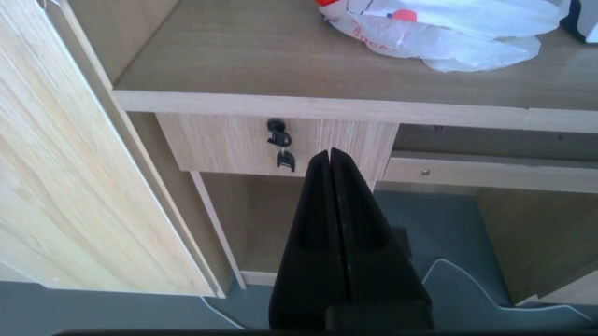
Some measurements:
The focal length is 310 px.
Is the point at (121, 214) or is the point at (183, 100) the farther one from the camera? Return JSON. Answer: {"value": "point at (121, 214)"}
Let me know the depth of the drawer lock at (277, 139). In cm, please. No need to be exact. Return JSON. Answer: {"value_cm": 37}
Which is the more faraway one, the point at (47, 15) or the point at (295, 155)? Return JSON. Answer: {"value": "point at (295, 155)"}
what depth is the point at (147, 148) at
In cm, please. No need to be exact. Return JSON. Answer: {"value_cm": 41}
I'd like the distance from the camera to the point at (60, 128). In cm, please. No need to be exact. Return JSON. Answer: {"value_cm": 35}
Estimate depth: the point at (390, 46). In cm, please. No need to be exact. Return JSON. Answer: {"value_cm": 34}
I'd like to know the distance between the drawer lock at (277, 139) and the point at (295, 155). In cm, please. No need to be exact. Return JSON. Answer: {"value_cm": 4}
